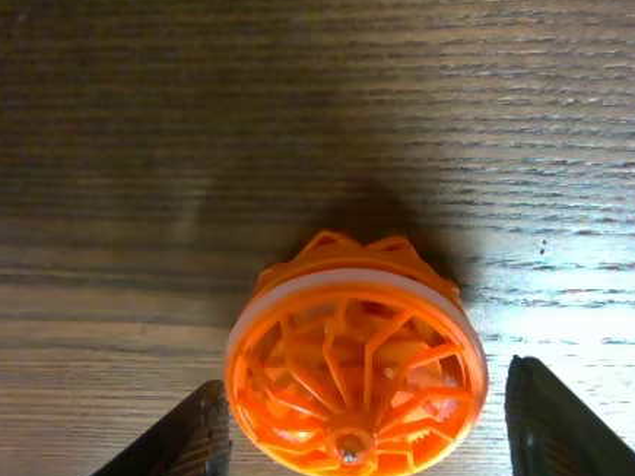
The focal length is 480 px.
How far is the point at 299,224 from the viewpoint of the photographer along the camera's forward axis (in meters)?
0.104

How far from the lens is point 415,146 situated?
0.311 feet

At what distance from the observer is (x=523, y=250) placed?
102mm

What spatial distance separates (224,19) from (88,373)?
0.095 metres

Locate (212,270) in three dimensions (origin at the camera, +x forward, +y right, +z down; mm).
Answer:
(111, -24, 8)

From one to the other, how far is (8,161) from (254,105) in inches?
2.19

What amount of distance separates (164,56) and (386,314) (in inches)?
2.55

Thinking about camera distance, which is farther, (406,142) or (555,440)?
(406,142)

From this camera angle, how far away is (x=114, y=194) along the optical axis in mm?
105

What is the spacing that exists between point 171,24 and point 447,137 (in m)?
0.057

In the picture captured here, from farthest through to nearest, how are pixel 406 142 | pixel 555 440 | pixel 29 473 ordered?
pixel 29 473 → pixel 406 142 → pixel 555 440

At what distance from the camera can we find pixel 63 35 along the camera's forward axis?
0.092 m

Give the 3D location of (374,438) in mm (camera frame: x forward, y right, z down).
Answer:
(82, 10, 35)

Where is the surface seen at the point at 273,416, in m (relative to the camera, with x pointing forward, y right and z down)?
(0.091, -0.008, 0.034)

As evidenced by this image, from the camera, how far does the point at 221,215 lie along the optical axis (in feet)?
0.344

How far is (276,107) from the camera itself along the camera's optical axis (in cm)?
9.4

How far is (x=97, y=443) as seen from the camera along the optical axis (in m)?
0.137

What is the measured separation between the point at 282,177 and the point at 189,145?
0.066ft

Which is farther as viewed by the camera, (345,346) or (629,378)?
(629,378)

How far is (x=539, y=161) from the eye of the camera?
9.4cm

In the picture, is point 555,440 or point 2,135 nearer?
point 555,440

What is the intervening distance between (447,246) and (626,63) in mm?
49

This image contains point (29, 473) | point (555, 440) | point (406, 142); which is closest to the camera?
point (555, 440)
